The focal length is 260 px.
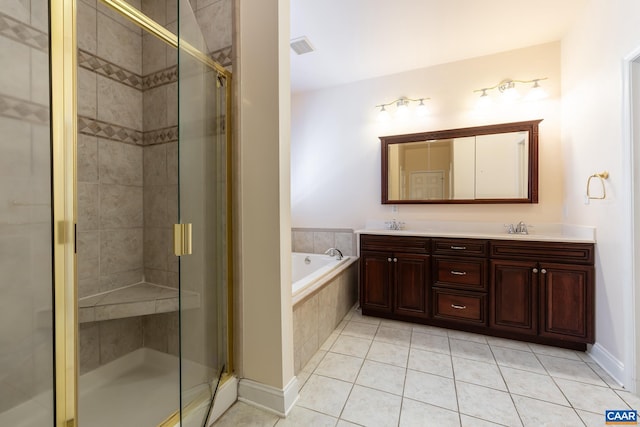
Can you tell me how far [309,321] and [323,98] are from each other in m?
2.68

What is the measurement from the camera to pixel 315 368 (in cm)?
177

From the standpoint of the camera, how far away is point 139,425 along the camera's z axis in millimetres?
1320

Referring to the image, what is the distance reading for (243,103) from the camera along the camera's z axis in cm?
145

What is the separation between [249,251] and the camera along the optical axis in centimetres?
144

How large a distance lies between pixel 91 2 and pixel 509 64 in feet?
11.4

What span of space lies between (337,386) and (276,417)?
408mm

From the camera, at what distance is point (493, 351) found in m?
1.98

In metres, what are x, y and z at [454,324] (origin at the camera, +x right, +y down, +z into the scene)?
(1.23, 1.01, 2.33)

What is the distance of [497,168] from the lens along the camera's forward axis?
2.55 m

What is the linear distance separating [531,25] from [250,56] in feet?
7.93

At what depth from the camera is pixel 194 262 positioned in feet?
3.69

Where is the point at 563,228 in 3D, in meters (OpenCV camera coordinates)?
(2.21, 0.14, 2.32)

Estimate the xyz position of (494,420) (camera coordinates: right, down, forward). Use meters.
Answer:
(0.89, 1.06, 1.31)

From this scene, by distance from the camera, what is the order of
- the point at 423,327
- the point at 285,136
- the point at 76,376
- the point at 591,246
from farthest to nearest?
the point at 423,327 > the point at 591,246 > the point at 285,136 > the point at 76,376

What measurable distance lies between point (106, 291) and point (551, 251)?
328cm

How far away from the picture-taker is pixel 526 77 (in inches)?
97.1

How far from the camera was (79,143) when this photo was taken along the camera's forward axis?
1.57 meters

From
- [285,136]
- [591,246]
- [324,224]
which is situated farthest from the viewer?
[324,224]

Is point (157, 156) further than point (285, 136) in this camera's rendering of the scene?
Yes

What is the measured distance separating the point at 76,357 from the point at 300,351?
122 cm

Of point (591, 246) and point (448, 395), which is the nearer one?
point (448, 395)

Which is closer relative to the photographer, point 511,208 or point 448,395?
point 448,395
